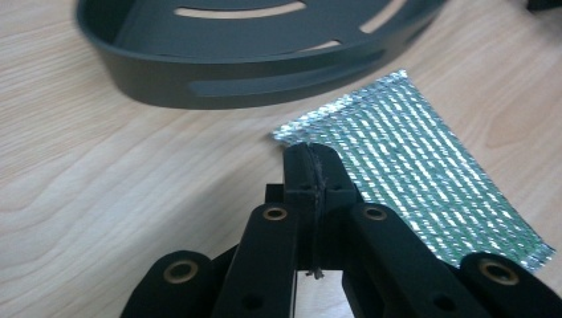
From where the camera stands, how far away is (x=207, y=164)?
0.152 meters

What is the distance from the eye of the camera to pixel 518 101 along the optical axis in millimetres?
199

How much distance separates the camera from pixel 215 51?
0.178 metres

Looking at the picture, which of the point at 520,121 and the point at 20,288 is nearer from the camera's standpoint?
the point at 20,288

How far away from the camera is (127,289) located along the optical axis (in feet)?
0.416

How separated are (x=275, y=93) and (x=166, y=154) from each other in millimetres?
68

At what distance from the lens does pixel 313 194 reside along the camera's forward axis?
80 mm

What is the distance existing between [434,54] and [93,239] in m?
0.236

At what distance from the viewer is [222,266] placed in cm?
6.6

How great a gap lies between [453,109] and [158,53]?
19.1 cm

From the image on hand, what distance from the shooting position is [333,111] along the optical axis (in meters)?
0.172

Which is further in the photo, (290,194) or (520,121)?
(520,121)

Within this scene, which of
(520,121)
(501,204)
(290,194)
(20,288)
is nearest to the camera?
(290,194)

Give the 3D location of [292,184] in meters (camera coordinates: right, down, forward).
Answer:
(0.003, 0.007, 0.083)

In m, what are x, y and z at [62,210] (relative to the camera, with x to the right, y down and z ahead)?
(-0.103, 0.024, 0.135)

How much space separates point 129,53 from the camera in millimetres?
123

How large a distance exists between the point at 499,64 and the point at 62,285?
296 mm

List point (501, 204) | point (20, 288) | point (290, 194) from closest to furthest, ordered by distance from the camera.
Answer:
point (290, 194)
point (20, 288)
point (501, 204)

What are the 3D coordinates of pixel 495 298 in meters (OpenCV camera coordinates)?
(0.038, 0.025, 0.051)

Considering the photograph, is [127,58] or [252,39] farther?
[252,39]

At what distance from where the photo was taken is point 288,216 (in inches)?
2.88

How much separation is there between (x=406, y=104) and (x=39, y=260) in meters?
0.210

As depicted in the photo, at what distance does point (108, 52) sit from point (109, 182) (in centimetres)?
6.2
